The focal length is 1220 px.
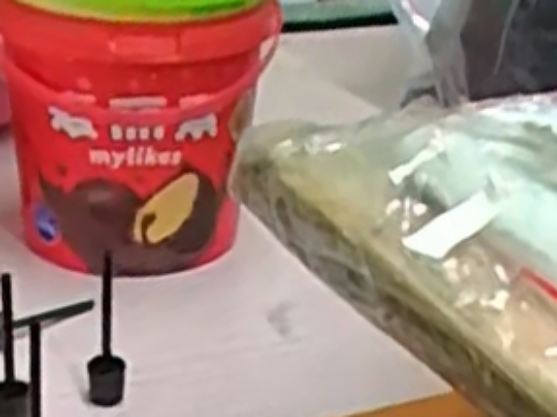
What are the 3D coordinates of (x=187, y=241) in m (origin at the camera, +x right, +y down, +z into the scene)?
(-0.042, 0.015, 0.572)

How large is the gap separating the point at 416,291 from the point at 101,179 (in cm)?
27.8

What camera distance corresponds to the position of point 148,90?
529mm

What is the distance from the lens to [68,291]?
548 millimetres

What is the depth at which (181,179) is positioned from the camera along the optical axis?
21.71 inches

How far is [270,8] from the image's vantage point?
54.2 cm

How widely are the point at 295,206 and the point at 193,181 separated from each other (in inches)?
8.45

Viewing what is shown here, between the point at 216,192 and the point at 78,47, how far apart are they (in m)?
0.10

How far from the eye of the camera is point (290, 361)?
1.705 feet

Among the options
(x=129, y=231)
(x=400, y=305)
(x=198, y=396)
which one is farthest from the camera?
(x=129, y=231)

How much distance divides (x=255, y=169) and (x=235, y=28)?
0.18 meters

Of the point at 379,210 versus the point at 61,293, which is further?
the point at 61,293

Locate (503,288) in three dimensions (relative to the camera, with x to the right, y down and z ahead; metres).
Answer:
(0.053, 0.019, 0.287)

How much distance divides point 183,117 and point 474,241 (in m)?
0.26

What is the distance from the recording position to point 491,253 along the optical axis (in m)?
0.30

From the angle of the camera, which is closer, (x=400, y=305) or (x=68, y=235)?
(x=400, y=305)

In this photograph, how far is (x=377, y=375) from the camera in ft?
1.71

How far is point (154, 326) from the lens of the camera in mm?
539

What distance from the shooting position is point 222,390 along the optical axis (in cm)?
50.7

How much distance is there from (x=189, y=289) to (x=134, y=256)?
3.0cm

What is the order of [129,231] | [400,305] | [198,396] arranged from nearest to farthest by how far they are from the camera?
[400,305]
[198,396]
[129,231]

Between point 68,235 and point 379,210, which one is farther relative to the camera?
point 68,235

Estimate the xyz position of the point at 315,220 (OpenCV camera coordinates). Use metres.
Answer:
(0.010, 0.003, 0.339)
